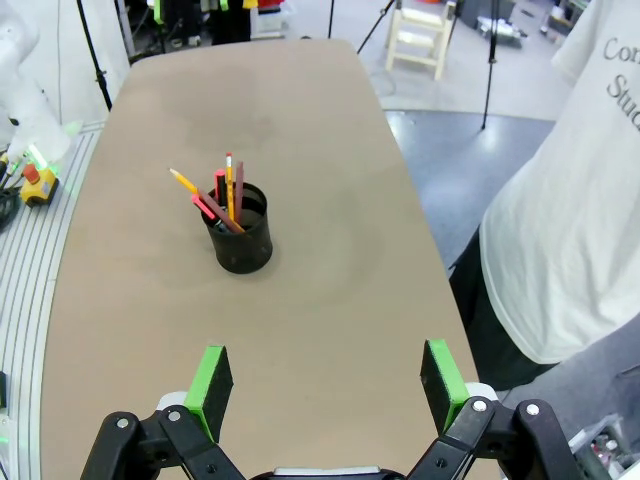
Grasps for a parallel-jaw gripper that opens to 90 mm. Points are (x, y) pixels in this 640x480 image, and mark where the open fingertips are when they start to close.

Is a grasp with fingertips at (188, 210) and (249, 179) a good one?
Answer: Yes

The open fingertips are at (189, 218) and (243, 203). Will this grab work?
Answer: Yes

